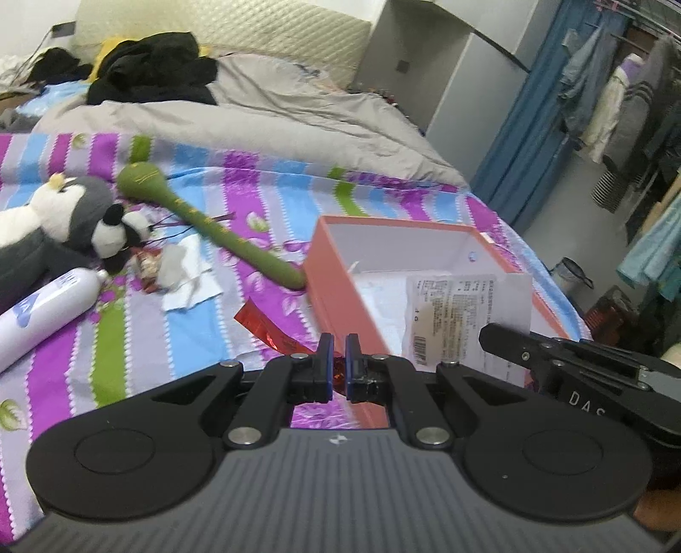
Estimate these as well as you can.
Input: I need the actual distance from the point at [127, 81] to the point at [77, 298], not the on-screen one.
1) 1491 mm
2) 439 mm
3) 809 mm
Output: 3) 809 mm
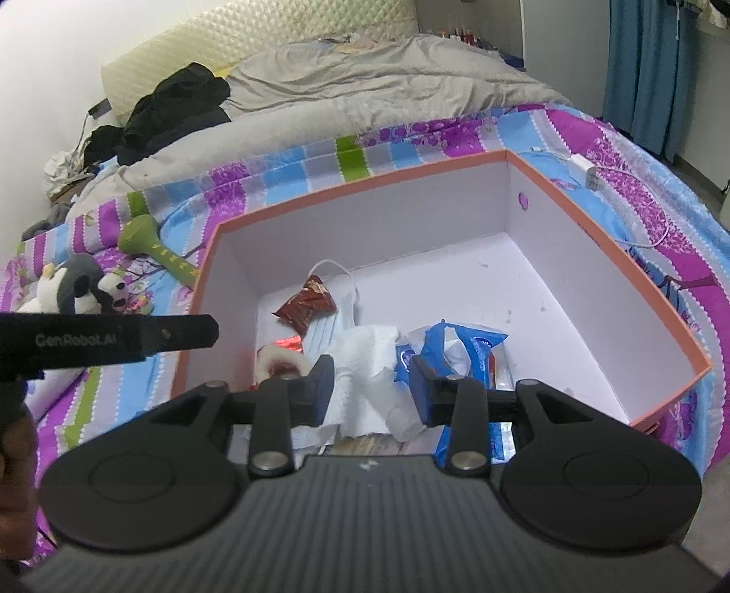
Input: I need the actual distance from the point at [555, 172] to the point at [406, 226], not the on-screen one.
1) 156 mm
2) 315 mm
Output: 2) 315 mm
